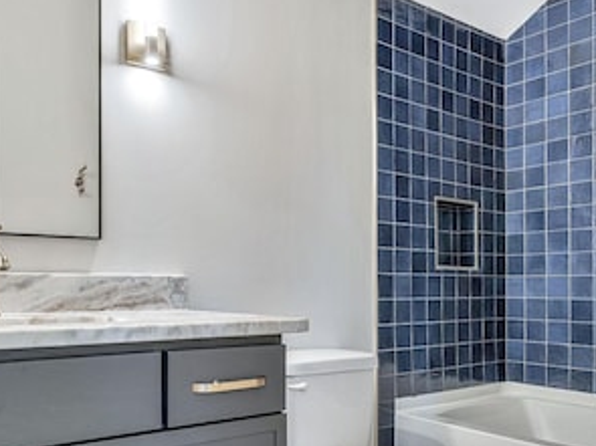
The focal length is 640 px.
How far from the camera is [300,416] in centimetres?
194

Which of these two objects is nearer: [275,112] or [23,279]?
[23,279]

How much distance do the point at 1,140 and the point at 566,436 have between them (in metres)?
2.53

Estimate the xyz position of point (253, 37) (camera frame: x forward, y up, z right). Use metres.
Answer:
(2.26, 0.63, -0.16)

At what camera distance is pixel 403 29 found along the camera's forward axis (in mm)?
2726

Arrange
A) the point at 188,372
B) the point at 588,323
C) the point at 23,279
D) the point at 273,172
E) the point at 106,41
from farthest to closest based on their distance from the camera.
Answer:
the point at 588,323 → the point at 273,172 → the point at 106,41 → the point at 23,279 → the point at 188,372

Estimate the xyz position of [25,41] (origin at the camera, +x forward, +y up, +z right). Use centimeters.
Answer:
(173, 48, -74)

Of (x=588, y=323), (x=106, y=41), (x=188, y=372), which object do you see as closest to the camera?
(x=188, y=372)

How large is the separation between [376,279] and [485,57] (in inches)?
50.2

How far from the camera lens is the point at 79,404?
1084 millimetres

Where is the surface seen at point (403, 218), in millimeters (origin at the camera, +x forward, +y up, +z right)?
(2635, 8, 415)

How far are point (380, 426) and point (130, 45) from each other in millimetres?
1629

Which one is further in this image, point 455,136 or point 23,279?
point 455,136

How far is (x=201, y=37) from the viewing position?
211cm

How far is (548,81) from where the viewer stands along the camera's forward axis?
9.95 ft

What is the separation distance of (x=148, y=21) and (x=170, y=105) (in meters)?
0.25

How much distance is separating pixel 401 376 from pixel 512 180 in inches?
45.7

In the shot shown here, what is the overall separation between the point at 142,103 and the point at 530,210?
1.92 m

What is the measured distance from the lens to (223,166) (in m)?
2.14

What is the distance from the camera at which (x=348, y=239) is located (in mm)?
2469

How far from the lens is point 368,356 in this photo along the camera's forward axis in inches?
83.2
